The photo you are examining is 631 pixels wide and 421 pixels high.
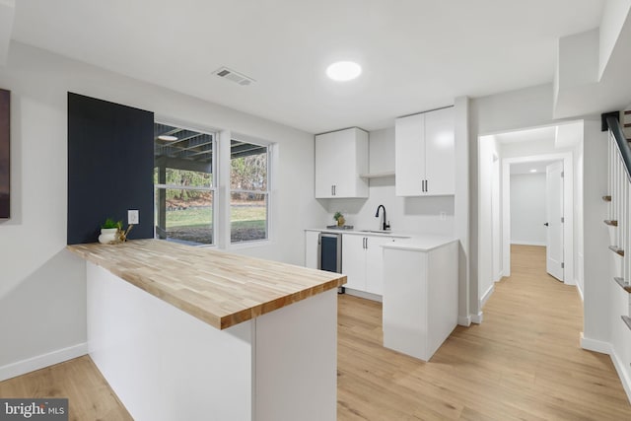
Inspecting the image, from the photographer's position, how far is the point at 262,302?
2.98 ft

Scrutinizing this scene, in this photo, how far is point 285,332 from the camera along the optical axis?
102 cm

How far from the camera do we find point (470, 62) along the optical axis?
2.37 m

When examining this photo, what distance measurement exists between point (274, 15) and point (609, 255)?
3257 mm

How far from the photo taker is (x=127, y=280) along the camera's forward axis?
1.28 metres

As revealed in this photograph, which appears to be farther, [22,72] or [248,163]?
[248,163]

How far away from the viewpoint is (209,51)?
2230 mm

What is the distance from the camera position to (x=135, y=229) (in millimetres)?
2713

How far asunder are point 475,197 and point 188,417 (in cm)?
320

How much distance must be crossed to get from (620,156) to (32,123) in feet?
14.3

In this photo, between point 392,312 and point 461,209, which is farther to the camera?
point 461,209

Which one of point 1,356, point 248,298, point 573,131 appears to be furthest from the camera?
point 573,131

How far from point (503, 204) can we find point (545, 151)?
106 centimetres

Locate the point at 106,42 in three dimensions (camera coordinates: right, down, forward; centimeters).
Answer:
(-157, -126, 211)

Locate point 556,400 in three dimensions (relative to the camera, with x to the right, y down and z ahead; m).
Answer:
(1.60, 1.26, 1.85)

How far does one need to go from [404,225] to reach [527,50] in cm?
249

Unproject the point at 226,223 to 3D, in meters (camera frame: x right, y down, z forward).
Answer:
(-1.12, 0.16, 3.51)

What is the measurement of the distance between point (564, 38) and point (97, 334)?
4166 millimetres

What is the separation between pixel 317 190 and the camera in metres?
4.68

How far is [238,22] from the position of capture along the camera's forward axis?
1.88 metres

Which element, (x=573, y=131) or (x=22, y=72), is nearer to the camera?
(x=22, y=72)

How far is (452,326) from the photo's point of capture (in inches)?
115

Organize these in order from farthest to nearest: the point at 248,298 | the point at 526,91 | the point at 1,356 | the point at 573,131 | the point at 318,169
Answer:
1. the point at 318,169
2. the point at 573,131
3. the point at 526,91
4. the point at 1,356
5. the point at 248,298
